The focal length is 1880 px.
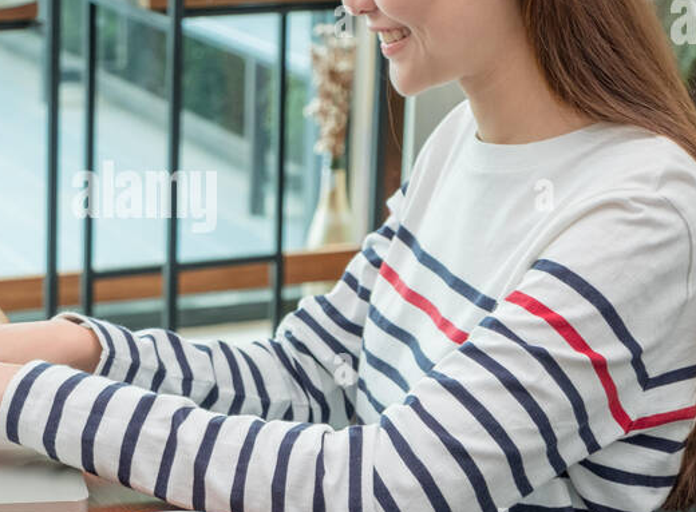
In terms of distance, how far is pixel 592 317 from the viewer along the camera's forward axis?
1.27 meters

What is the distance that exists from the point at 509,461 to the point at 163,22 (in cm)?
222

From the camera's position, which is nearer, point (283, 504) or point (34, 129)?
point (283, 504)

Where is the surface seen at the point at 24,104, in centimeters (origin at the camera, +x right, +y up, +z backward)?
(-66, 31, -379)

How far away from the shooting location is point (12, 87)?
3783 millimetres

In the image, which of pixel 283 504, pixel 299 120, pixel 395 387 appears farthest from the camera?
pixel 299 120

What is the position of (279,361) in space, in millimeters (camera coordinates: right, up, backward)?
(-59, -91, -1625)

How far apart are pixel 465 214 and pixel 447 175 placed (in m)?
0.08

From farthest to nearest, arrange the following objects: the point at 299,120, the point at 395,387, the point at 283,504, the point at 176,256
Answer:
the point at 299,120 > the point at 176,256 > the point at 395,387 > the point at 283,504

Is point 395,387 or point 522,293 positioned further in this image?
point 395,387

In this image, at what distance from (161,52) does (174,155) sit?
0.57 metres

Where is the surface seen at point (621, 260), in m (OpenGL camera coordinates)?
(0.18, 0.00, -1.29)

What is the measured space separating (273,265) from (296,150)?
21.0 inches

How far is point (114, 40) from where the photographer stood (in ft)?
12.6

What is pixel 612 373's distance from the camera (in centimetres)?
128

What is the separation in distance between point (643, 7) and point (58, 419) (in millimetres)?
524

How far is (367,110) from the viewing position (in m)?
4.04

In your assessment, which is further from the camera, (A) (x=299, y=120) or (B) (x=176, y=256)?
(A) (x=299, y=120)

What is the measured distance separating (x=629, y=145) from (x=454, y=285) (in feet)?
0.62

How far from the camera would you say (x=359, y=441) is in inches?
49.4

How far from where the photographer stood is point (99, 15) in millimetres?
3756

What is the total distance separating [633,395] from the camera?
1.31 meters

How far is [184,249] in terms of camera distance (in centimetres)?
397
